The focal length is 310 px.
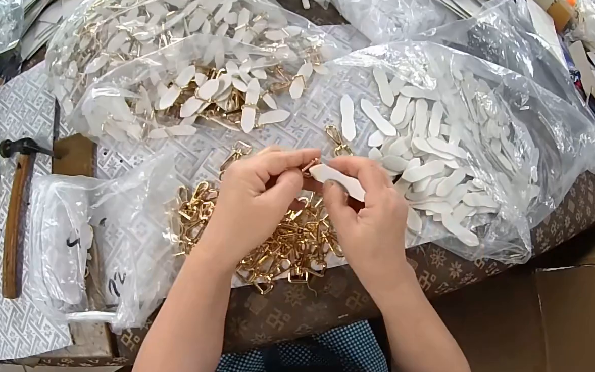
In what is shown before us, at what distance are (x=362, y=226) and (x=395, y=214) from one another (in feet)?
0.106

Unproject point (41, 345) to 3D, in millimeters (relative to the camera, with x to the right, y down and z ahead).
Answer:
(-341, 206, 261)

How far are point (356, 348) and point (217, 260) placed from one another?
13.07 inches

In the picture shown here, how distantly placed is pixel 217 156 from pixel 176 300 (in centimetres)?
18.5

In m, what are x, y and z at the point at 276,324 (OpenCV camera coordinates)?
(-0.024, 0.155, 0.322)

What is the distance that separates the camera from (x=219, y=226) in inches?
10.30

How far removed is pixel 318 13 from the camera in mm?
460

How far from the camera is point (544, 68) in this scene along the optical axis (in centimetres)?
42.1

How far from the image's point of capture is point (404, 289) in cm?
27.3

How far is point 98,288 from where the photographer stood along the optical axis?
0.302 metres

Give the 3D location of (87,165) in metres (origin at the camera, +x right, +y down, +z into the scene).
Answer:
(-0.282, -0.030, 0.346)

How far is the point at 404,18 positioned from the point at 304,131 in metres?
0.250

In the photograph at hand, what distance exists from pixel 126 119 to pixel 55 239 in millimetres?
178

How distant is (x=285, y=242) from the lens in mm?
342

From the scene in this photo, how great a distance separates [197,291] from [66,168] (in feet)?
0.915

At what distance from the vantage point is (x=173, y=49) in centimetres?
35.8

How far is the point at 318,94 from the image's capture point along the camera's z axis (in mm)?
409

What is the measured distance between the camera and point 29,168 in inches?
13.28
